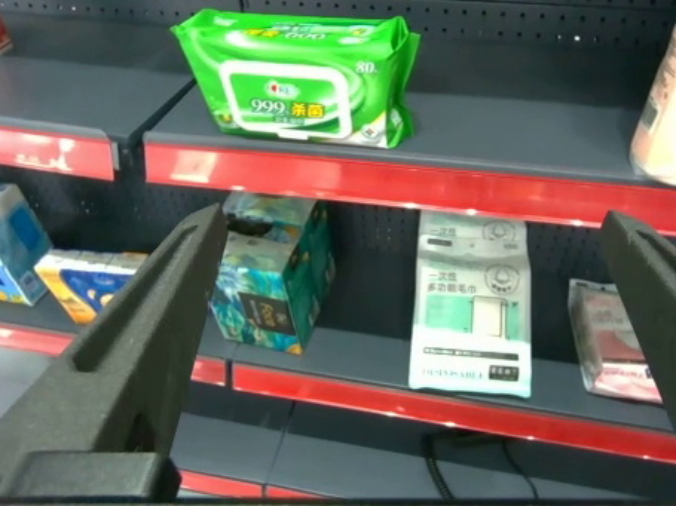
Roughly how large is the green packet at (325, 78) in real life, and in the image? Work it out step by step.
True size ≈ 17.7 cm
Opposite edges: (195, 74), (405, 82)
Size in pixels = √((405 − 195)² + (82 − 74)²) = 210 px
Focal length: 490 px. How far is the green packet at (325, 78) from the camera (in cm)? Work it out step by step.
Distance = focal length × true size / size in pixels = 490 × 17.7 / 210 = 41.3 cm
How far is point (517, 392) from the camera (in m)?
0.66
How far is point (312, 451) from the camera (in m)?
0.93
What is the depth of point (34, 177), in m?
0.84
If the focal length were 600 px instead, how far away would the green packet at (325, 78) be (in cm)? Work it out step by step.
Distance = focal length × true size / size in pixels = 600 × 17.7 / 210 = 50.6 cm
